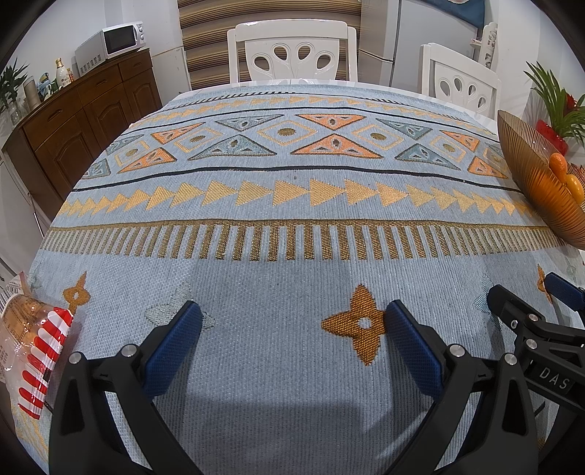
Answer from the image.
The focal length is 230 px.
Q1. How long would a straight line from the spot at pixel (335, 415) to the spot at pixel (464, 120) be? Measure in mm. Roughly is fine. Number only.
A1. 509

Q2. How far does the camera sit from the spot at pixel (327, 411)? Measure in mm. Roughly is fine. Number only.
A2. 81

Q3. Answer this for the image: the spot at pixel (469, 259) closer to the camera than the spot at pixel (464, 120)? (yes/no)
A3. Yes.

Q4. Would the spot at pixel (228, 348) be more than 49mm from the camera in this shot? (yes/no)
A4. Yes.

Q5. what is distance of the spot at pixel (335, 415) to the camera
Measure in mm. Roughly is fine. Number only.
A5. 80

